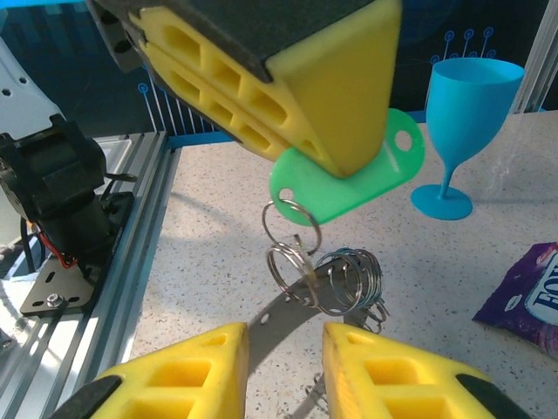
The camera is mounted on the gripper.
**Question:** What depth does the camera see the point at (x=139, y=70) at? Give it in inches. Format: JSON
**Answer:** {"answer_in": 23.3}

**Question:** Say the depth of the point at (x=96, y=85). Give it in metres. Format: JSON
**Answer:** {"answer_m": 0.602}

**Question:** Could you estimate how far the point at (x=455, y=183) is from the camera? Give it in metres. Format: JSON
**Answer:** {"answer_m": 0.473}

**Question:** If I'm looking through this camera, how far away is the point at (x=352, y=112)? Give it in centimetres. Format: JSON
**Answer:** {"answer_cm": 7.9}

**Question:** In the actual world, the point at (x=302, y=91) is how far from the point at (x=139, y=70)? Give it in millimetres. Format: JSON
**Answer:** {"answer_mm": 621}

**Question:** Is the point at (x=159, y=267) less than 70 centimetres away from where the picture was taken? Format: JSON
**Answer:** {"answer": true}

